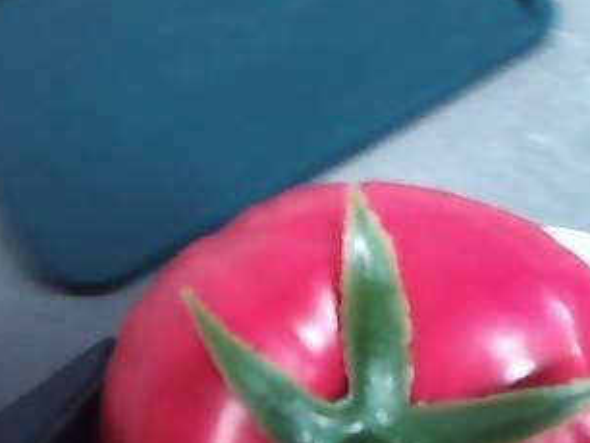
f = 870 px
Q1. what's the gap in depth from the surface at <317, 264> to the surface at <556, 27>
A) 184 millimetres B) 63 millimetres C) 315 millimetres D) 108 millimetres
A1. C

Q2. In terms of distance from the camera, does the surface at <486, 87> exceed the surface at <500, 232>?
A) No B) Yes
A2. B

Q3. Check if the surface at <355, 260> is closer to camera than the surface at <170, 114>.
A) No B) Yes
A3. B

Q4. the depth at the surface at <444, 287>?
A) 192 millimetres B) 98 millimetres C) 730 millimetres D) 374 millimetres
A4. B

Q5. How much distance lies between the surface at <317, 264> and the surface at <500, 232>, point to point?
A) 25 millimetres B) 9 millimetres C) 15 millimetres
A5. A

